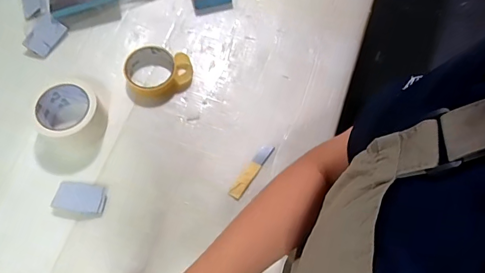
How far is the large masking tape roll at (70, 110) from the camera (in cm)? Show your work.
Edge pixels: (33, 114), (107, 114)
Real size ≈ 11.4 cm
Apparent size = 107 - 33 = 74 px
Focal length ≈ 380 px
Depth = focal length * real size / apparent size = 380 * 11.4 / 74 = 58.5 cm
